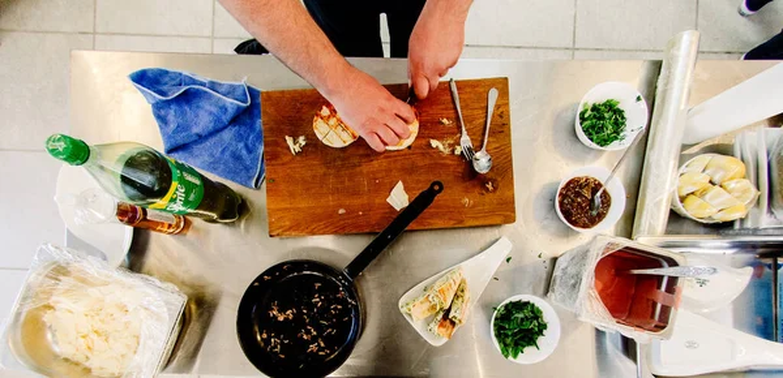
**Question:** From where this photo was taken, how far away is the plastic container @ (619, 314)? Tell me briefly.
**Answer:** The range from the camera to the plastic container @ (619, 314) is 96.2 centimeters.

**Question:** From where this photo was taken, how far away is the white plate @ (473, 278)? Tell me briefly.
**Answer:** The range from the camera to the white plate @ (473, 278) is 106.5 centimeters.

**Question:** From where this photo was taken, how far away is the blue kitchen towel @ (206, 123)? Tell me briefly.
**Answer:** The range from the camera to the blue kitchen towel @ (206, 123) is 108.9 centimeters.

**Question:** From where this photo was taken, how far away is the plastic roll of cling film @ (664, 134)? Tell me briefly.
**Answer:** The range from the camera to the plastic roll of cling film @ (664, 134) is 104.2 centimeters.

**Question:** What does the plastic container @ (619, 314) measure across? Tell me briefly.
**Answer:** Side to side, the width of the plastic container @ (619, 314) is about 16.7 centimeters.

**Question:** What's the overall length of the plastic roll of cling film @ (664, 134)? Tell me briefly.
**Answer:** At its longest, the plastic roll of cling film @ (664, 134) measures roughly 42.7 centimeters.

